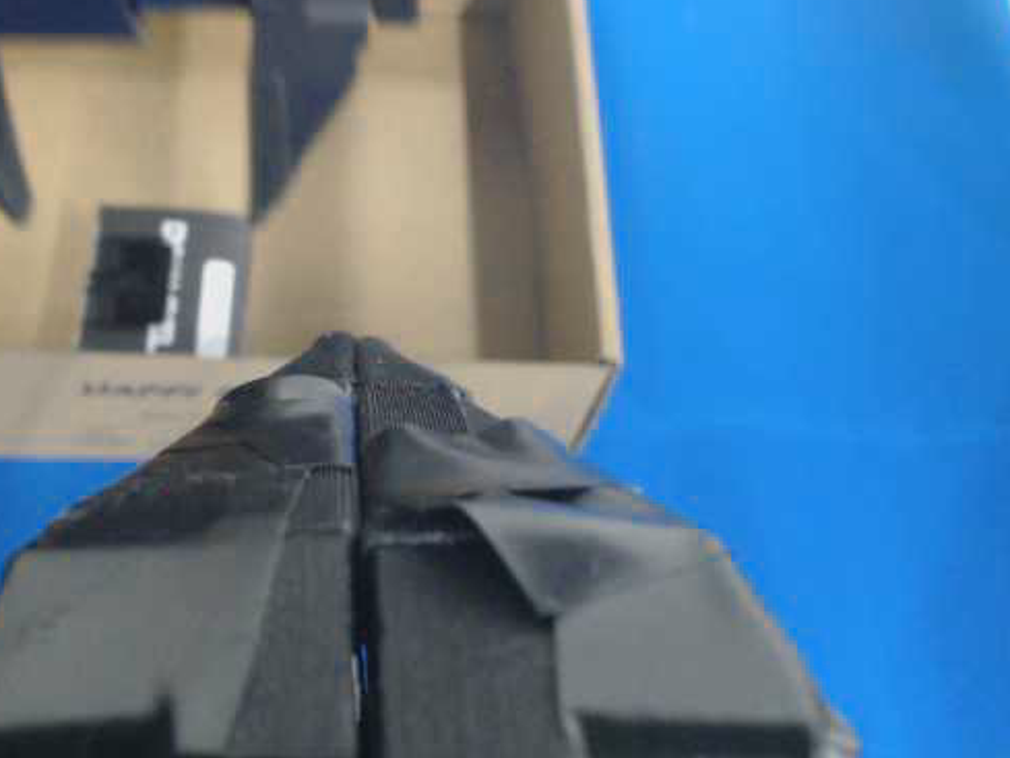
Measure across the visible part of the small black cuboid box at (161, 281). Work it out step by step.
Real span ≈ 4.8 cm
Edge pixels: (89, 277), (245, 287)
Span in pixels = √((245 - 89)² + (287 - 277)²) = 156 px
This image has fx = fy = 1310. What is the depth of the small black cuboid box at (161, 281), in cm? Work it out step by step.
Depth = focal length · real span / span in pixels = 1310 · 4.8 / 156 = 40.3 cm
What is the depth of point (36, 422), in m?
0.37
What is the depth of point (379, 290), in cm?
42.8
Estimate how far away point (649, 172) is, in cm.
46.7
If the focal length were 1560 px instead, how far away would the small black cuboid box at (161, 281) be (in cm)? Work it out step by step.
Depth = focal length · real span / span in pixels = 1560 · 4.8 / 156 = 48.0 cm
